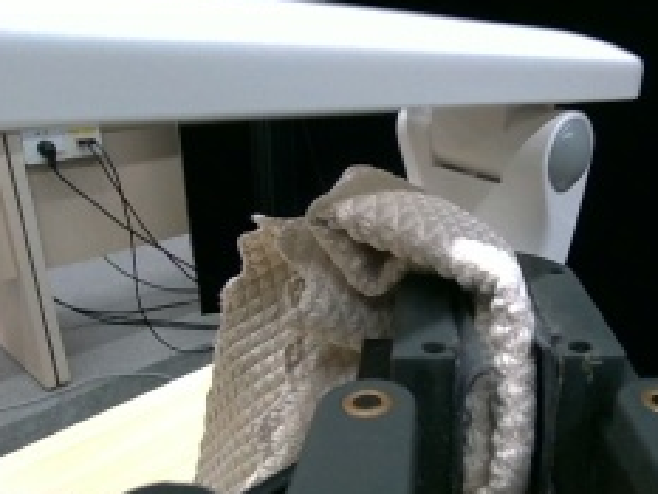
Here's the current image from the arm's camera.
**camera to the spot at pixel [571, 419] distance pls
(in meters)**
0.073 meters.

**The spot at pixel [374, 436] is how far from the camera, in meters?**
0.064 meters.

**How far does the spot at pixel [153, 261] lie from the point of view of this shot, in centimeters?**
217.3 centimeters.

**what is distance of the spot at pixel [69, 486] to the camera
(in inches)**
17.7 inches.

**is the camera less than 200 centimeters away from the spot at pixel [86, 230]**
Yep.

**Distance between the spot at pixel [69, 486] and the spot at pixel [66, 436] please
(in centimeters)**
5.9 centimeters.

